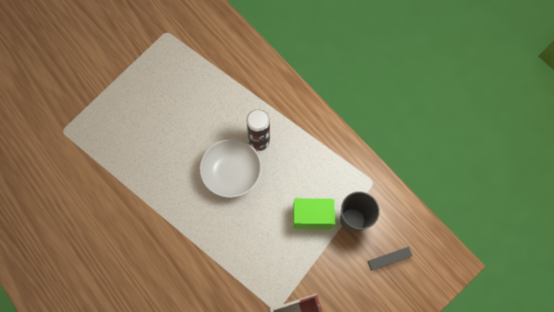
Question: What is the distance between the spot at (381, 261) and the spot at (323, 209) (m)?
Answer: 0.178

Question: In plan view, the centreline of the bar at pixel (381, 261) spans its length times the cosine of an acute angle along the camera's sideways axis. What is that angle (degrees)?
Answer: 19

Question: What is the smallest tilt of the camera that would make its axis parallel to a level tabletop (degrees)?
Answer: 69

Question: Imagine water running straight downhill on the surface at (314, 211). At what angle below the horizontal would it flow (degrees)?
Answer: 0

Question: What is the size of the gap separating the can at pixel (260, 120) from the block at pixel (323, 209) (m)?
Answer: 0.156

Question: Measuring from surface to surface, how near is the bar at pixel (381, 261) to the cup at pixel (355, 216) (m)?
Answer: 0.068

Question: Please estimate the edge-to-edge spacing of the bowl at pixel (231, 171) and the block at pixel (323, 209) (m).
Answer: 0.096

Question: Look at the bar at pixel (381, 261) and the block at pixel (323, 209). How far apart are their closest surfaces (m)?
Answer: 0.108

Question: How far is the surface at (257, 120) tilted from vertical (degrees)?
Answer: 90

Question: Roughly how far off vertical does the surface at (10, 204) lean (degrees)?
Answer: 90

